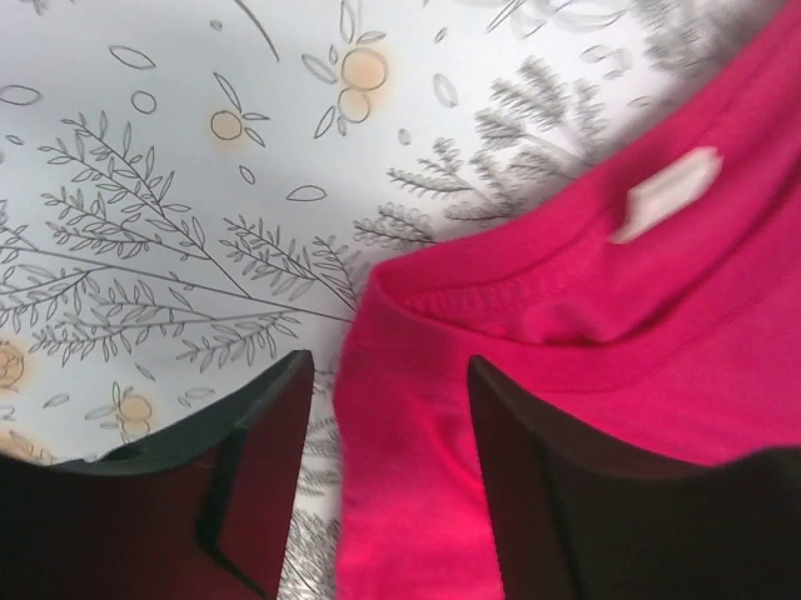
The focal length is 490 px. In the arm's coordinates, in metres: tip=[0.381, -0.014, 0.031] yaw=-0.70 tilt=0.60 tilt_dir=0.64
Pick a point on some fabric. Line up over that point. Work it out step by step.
Fabric: pixel (660, 336)
Spot straight below the gripper: (380, 348)
Error right in the image ≈ 0.099 m
Error up in the image ≈ -0.001 m
Image right, in the arm's axes = (cos(yaw), sin(yaw)) = (cos(-0.70), sin(-0.70)) = (0.765, -0.644)
Image up, in the arm's axes = (-sin(yaw), cos(yaw)) = (0.644, 0.765)
Move = error right × image right + error up × image up = 0.099 × (0.765, -0.644) + (-0.001) × (0.644, 0.765) = (0.075, -0.065) m
Target = tip + move = (0.381, -0.014) + (0.075, -0.065) = (0.456, -0.079) m
Length of the move = √(0.075² + (-0.065)²) = 0.099 m
Lined up already (within 0.02 m)? 0.099 ≥ 0.02, so no
